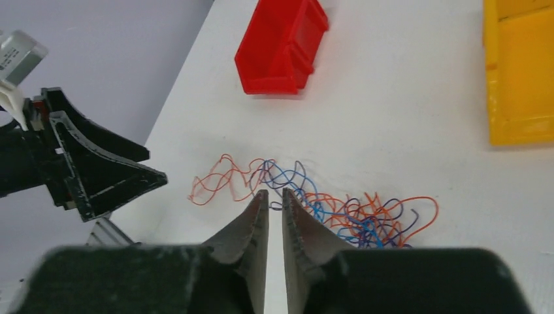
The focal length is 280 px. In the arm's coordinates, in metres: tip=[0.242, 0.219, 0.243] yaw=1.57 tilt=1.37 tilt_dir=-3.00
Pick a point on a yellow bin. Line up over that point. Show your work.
Yellow bin: pixel (518, 19)
Spot straight below the gripper: (388, 243)
Offset right in the picture ≈ 0.189 m
Offset up in the picture ≈ 0.232 m
Picture right, in the arm's axes = (cos(yaw), sin(yaw)) = (cos(1.57), sin(1.57)) = (0.001, 1.000)
Picture up, in the arm's axes = (-sin(yaw), cos(yaw)) = (-1.000, 0.001)
Move = offset right × picture right + offset up × picture up = 0.189 × (0.001, 1.000) + 0.232 × (-1.000, 0.001) = (-0.232, 0.189) m
Target = tip + move = (0.242, 0.219) + (-0.232, 0.189) = (0.010, 0.408) m
Distance to move = √((-0.232)² + 0.189²) = 0.299 m
Already lined up (within 0.02 m)? 0.299 ≥ 0.02, so no
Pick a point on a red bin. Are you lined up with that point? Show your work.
Red bin: pixel (291, 49)
Spot straight below the gripper: (388, 243)
Offset right in the picture ≈ -0.076 m
Offset up in the picture ≈ 0.285 m
Picture right, in the arm's axes = (cos(yaw), sin(yaw)) = (cos(1.57), sin(1.57)) = (0.001, 1.000)
Picture up, in the arm's axes = (-sin(yaw), cos(yaw)) = (-1.000, 0.001)
Move = offset right × picture right + offset up × picture up = -0.076 × (0.001, 1.000) + 0.285 × (-1.000, 0.001) = (-0.285, -0.076) m
Target = tip + move = (0.242, 0.219) + (-0.285, -0.076) = (-0.043, 0.143) m
Distance to move = √((-0.285)² + (-0.076)²) = 0.295 m
Lined up (within 0.02 m)? 0.295 ≥ 0.02, so no
